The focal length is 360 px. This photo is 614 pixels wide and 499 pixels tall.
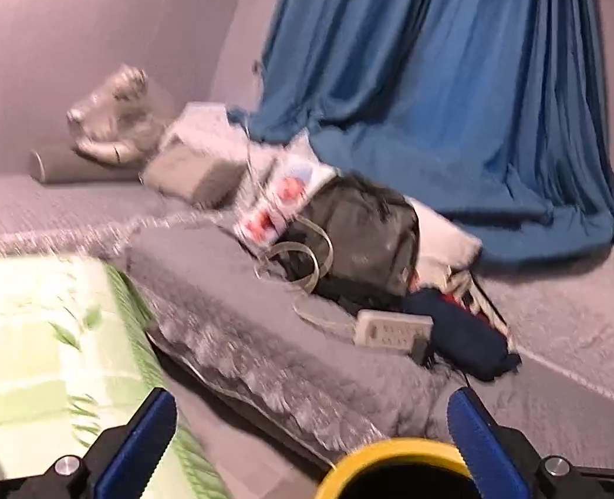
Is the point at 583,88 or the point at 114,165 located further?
the point at 114,165

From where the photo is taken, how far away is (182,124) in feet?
6.198

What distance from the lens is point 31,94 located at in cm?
128.9

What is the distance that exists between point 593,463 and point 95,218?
1.584 m

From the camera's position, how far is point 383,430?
627 millimetres

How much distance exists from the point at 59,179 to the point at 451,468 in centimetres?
178.6

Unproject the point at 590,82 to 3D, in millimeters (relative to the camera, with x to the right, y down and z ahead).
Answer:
(1167, -748, 1038)

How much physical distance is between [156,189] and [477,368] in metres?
1.538

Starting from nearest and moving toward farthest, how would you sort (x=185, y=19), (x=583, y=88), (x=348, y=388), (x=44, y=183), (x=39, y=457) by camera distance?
1. (x=39, y=457)
2. (x=348, y=388)
3. (x=583, y=88)
4. (x=44, y=183)
5. (x=185, y=19)

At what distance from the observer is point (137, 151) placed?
1.713 meters

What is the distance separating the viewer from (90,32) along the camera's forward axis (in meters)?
1.403

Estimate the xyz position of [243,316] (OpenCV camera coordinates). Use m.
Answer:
(-0.147, 0.153, 0.820)

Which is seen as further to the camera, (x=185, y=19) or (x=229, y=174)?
(x=185, y=19)

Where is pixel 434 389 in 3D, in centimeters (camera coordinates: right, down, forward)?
(27.0, 29.0, 68.5)

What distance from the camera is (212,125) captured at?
1.799m

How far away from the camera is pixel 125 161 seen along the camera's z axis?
164.1 centimetres

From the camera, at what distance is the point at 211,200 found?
1529 millimetres

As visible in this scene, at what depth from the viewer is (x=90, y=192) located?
1349mm

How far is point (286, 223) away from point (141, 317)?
671 millimetres

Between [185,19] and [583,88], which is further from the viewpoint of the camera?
[185,19]

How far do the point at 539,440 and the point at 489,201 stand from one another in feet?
2.750

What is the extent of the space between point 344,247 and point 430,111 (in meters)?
0.850

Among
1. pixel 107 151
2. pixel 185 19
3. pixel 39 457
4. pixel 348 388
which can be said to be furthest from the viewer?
pixel 185 19
